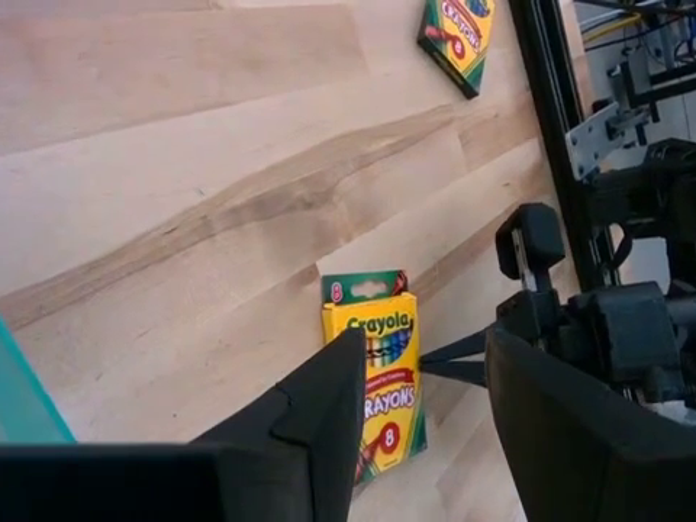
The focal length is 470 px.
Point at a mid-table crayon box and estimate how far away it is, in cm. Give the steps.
Pixel: (369, 302)
Edge pixels: (367, 273), (381, 472)
Apparent span = √((381 - 367)² + (472 - 273)²) = 199 px
Actual span ≈ 11.4 cm
Distance from the camera = focal length × actual span / apparent span = 470 × 11.4 / 199 = 26.9 cm
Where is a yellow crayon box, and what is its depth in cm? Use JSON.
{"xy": [456, 29], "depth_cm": 35.2}
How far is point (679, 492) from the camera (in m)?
0.05
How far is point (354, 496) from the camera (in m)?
0.26
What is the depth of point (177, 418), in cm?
19.5
